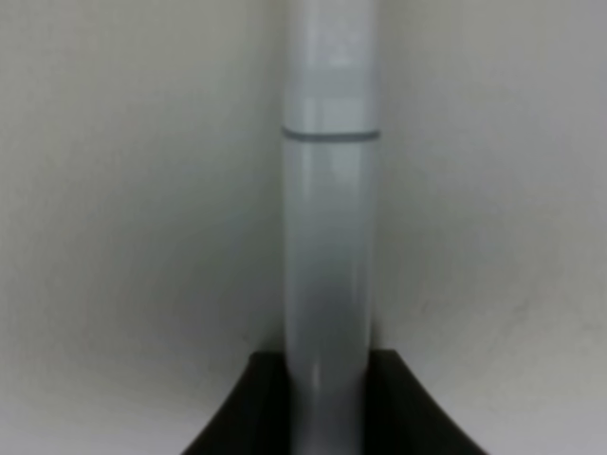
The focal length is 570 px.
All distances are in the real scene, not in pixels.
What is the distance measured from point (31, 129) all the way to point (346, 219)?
0.056 meters

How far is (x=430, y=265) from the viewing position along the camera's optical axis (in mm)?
116

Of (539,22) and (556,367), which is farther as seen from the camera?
(556,367)

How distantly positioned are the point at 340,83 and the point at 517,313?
6.5 cm

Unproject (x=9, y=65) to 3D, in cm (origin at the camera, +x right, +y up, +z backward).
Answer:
(-4.9, 2.7, -9.5)

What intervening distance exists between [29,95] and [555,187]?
9.7 centimetres

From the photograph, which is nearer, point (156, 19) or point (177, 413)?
point (156, 19)

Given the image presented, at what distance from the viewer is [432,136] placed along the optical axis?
0.352ft

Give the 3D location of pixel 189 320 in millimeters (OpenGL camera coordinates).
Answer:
(-24, -18, -115)

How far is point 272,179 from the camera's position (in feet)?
0.350

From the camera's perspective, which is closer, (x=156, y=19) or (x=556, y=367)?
(x=156, y=19)

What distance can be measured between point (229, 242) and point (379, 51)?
0.145 ft

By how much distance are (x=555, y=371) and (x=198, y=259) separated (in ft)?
0.270

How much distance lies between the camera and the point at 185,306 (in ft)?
0.374

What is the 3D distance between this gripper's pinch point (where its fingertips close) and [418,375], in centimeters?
2.1

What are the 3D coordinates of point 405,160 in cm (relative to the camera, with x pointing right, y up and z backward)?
(1.8, 1.3, -10.8)

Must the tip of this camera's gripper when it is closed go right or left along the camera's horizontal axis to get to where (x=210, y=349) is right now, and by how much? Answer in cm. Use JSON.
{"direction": "left", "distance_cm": 2.4}

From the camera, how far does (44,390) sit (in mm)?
117

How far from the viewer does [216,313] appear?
11.5 centimetres

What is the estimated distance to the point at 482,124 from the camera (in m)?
0.108

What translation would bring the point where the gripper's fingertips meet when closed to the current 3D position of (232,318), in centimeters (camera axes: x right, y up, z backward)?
(-1.9, 1.2, 0.8)

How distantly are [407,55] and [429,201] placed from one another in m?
0.028

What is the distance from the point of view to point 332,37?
90 mm

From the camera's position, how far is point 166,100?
10.0 cm
